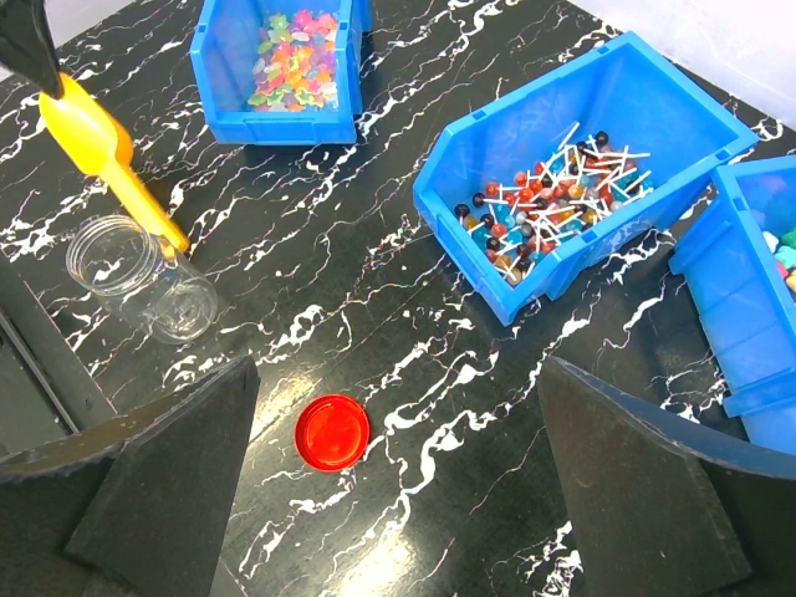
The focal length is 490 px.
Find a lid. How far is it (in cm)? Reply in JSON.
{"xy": [332, 428], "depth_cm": 42.4}
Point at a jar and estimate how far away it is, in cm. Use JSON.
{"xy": [137, 274], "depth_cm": 35.9}
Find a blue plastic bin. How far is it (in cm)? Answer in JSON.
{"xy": [225, 44], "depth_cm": 51.0}
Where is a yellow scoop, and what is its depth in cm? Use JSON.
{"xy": [97, 143], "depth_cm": 48.8}
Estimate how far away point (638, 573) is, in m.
0.087
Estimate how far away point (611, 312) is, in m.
0.454
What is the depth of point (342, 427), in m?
0.423
